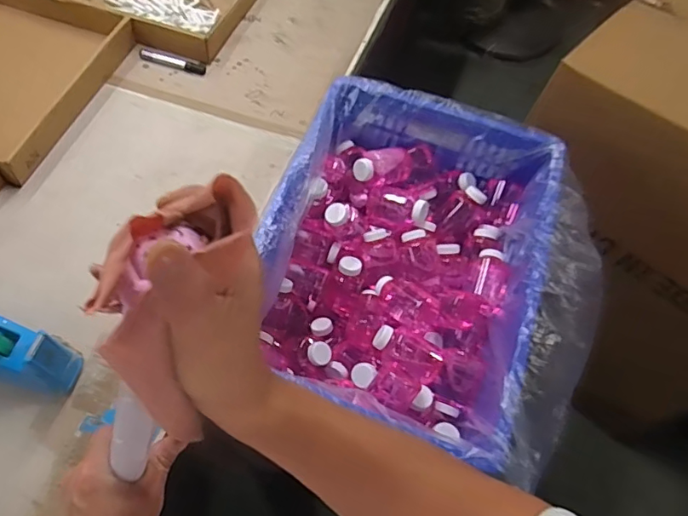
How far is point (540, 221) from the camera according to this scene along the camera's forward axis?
2.446ft

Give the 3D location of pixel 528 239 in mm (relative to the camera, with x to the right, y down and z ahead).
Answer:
(238, -23, 751)

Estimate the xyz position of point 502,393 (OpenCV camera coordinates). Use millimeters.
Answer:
(172, 155, 616)

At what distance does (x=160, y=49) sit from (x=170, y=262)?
36.92 inches

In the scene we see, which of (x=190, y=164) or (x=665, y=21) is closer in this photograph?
(x=190, y=164)

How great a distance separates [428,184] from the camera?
0.884 m

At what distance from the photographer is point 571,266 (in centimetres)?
71.8

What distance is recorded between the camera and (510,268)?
784 millimetres

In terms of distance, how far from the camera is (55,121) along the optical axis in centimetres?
81.0

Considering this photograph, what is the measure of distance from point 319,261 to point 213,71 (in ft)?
1.483

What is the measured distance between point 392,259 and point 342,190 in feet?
0.556

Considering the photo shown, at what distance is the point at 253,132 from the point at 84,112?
12.45 inches

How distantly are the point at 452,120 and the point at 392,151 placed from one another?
3.93 inches

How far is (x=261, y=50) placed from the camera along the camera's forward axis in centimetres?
100.8

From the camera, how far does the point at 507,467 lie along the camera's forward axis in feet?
1.826

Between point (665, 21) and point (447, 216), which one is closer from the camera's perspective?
point (447, 216)

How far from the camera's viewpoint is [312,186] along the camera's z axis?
29.24 inches

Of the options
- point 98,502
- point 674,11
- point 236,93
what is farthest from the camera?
point 674,11

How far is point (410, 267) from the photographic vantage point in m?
0.773

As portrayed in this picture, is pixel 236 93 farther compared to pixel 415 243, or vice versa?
pixel 236 93

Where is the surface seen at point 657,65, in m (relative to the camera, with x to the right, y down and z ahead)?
(0.513, -0.322, 0.994)

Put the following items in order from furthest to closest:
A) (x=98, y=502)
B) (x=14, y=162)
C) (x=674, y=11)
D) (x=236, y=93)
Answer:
(x=674, y=11)
(x=236, y=93)
(x=14, y=162)
(x=98, y=502)

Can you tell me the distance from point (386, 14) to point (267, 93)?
36.1 cm
